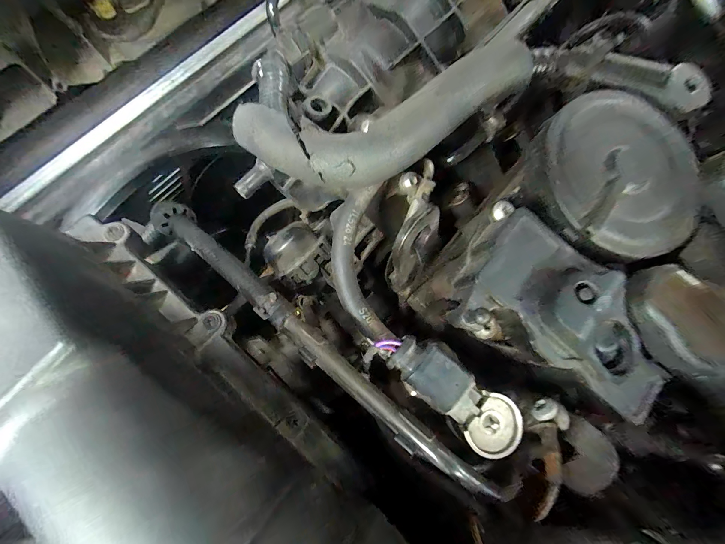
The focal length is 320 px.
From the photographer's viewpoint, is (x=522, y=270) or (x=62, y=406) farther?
(x=522, y=270)

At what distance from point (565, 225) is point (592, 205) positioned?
0.053ft

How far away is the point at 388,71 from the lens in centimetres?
24.5

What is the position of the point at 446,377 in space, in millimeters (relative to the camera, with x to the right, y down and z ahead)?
(38, 48, 143)

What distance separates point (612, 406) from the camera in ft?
0.47

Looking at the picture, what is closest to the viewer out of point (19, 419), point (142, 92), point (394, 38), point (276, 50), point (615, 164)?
point (19, 419)

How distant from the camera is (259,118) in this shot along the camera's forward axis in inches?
7.50

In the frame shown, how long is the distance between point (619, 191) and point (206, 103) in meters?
0.41

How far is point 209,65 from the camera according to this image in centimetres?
37.2

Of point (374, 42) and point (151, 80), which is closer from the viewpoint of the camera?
point (374, 42)

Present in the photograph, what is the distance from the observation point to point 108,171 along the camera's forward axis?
0.34 metres

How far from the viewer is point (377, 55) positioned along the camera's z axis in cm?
24.4

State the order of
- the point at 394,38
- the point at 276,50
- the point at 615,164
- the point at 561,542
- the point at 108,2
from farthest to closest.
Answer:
the point at 108,2 → the point at 394,38 → the point at 276,50 → the point at 615,164 → the point at 561,542

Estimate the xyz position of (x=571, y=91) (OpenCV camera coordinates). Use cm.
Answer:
(13.0, -11.2, 19.7)

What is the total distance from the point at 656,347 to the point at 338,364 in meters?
0.15

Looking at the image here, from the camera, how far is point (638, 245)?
0.513ft

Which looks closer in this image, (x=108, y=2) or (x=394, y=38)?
(x=394, y=38)

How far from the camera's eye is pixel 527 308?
0.15 meters

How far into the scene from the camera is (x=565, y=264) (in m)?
0.15

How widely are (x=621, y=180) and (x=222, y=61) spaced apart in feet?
1.37

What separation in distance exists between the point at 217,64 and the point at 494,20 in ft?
1.00

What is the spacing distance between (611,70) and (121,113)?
0.46 m

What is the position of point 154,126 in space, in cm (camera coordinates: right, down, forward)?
(-23.3, -16.3, 35.4)
